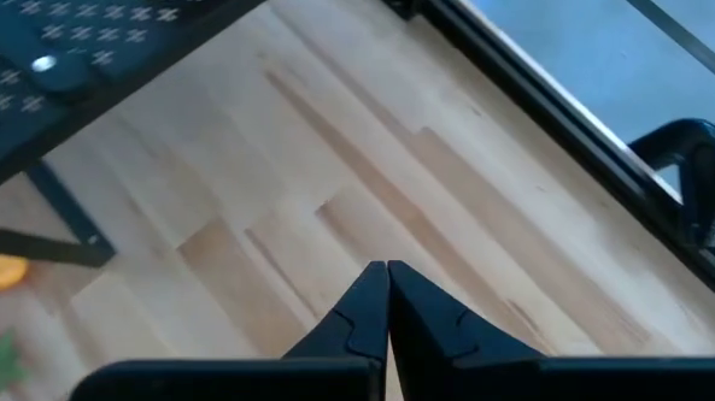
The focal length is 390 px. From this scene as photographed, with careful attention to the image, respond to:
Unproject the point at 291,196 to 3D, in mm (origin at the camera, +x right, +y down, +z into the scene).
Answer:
(-49, -3, 290)

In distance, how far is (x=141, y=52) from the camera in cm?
16.0

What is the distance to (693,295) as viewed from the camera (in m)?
0.29

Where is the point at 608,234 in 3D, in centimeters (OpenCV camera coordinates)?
(19.2, 2.6, 30.0)

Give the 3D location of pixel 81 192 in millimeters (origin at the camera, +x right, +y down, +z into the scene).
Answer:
(-200, -6, 281)

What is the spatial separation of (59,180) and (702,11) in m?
1.97

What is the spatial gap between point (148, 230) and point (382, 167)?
176 millimetres

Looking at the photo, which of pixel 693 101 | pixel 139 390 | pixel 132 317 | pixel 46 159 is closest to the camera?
pixel 139 390

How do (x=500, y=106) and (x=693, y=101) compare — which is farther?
(x=693, y=101)

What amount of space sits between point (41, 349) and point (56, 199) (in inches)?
4.02

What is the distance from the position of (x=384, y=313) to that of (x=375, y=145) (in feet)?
0.79

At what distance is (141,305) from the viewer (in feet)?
0.86

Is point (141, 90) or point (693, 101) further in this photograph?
point (693, 101)

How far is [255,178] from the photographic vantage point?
0.957ft

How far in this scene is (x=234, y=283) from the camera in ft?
0.89

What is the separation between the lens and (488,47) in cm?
31.6

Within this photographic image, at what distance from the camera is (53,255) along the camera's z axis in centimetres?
21.5

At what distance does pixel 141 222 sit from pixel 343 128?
0.16 m

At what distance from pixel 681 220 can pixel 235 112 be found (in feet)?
1.13

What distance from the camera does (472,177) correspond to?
0.994 feet

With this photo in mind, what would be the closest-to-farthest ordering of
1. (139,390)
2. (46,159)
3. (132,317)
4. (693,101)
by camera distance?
(139,390) → (132,317) → (46,159) → (693,101)

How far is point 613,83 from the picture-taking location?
51.79 inches

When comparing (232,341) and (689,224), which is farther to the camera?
(689,224)
